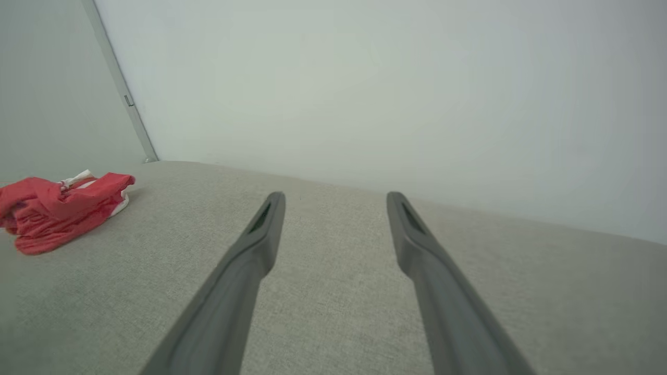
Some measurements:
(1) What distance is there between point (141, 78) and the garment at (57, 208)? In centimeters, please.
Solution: 65.0 cm
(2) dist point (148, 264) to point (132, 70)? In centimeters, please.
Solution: 79.2 cm
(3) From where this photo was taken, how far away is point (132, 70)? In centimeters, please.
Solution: 79.2 cm
